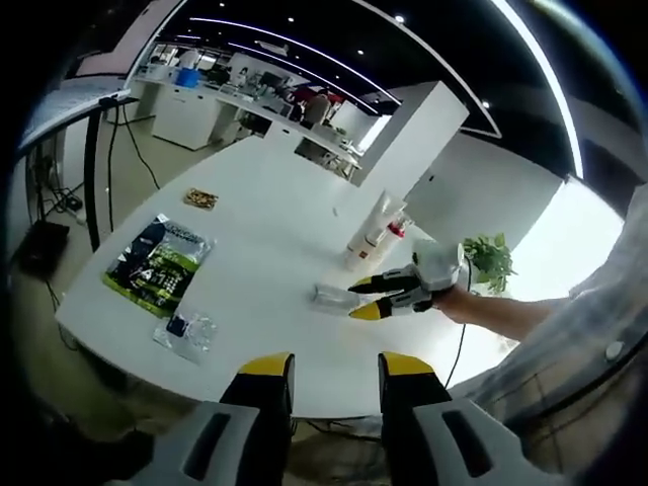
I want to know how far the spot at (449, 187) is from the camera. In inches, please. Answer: ~114.7 inches
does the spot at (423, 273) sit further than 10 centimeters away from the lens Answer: yes
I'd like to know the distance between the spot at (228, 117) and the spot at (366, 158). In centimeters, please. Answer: ~207.4 centimeters
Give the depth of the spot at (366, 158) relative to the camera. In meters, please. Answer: ~2.806 meters
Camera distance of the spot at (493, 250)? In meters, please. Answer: ~0.916 meters
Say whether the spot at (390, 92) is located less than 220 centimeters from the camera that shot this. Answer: no
